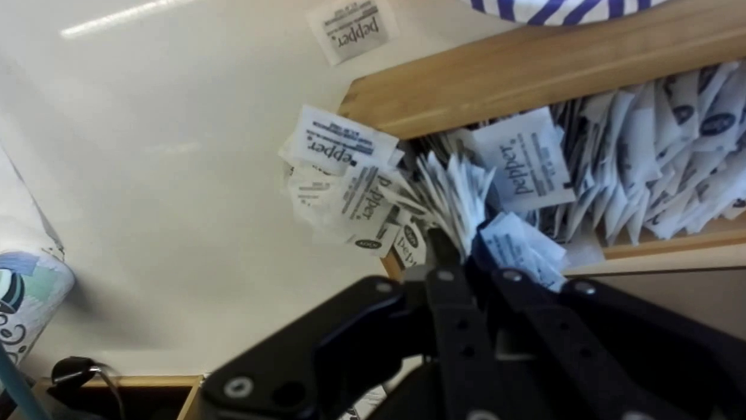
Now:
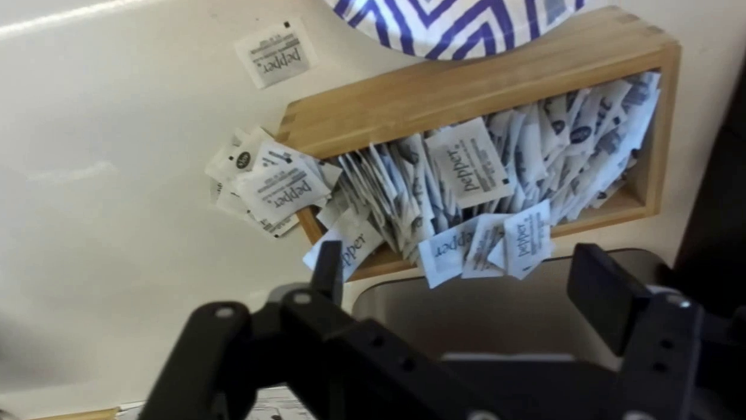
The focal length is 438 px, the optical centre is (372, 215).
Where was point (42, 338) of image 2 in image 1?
[135, 305]
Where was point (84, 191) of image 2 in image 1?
[166, 170]
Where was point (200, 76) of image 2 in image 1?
[273, 52]
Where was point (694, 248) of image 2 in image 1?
out of view
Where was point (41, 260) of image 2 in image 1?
[132, 234]
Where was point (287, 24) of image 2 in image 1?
out of view
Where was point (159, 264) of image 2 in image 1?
[235, 245]
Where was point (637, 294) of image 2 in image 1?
on the gripper
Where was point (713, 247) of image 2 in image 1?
out of view
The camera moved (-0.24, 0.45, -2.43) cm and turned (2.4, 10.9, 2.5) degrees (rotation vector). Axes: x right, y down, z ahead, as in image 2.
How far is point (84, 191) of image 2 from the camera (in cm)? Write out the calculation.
In image 1: (166, 170)
Lens distortion: small
With the camera's turn undone = (166, 170) rotated by (-2.4, -10.9, -2.5) degrees = (52, 196)
Shift in x = 52 - 84 = -32 px
Pixels from centre = 52 - 372 = -320 px
Depth = (focal length · move right - pixels from centre · move ahead) / shift = (438 · (-0.24) - (-320) · (-2.43)) / (-32) = (-105.12 - 777.6) / (-32) = -882.72 / (-32) = 27.6 cm
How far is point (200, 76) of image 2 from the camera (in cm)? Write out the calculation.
In image 1: (273, 52)
Lens distortion: small
With the camera's turn undone = (273, 52) rotated by (-2.4, -10.9, -2.5) degrees = (175, 69)
Shift in x = 175 - 200 = -25 px
Pixels from centre = 175 - 372 = -197 px
Depth = (focal length · move right - pixels from centre · move ahead) / shift = (438 · (-0.24) - (-197) · (-2.43)) / (-25) = (-105.12 - 478.71) / (-25) = -583.83 / (-25) = 23.4 cm
